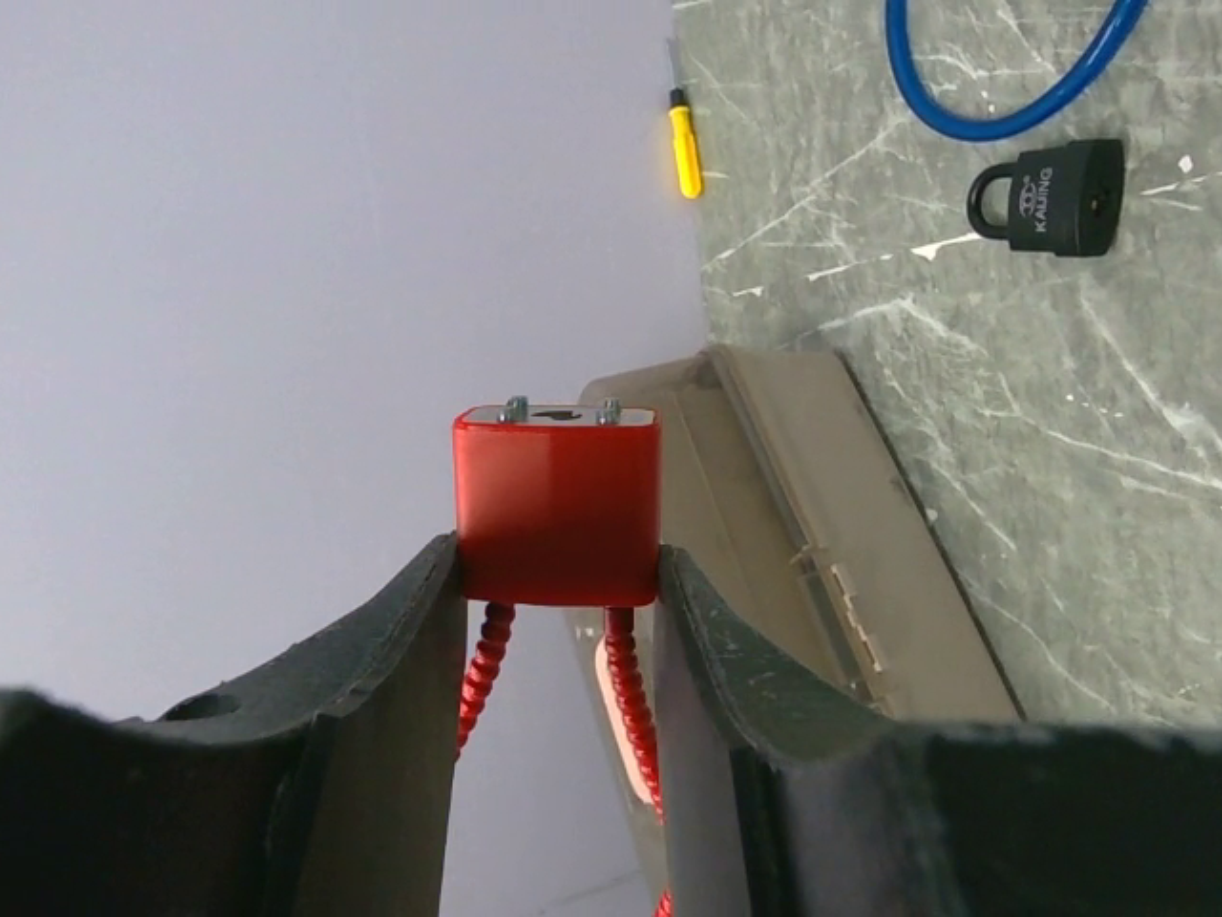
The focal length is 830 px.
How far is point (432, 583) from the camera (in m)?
0.12
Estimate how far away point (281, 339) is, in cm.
65.0
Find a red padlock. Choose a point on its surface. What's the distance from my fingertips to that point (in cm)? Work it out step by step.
Where the fingertips would meet: at (569, 560), depth ≈ 14.9 cm
Red padlock: at (556, 463), depth ≈ 12.8 cm
Forward = object depth - fingertip depth = 12.8 - 14.9 = -2.1 cm
Right of the fingertips ≈ -0.1 cm
Down from the fingertips ≈ -1.8 cm
Distance = sqrt(forward^2 + right^2 + down^2) = sqrt((-2.1)^2 + (-0.1)^2 + (-1.8)^2) = 2.8 cm
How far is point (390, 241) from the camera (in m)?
0.68
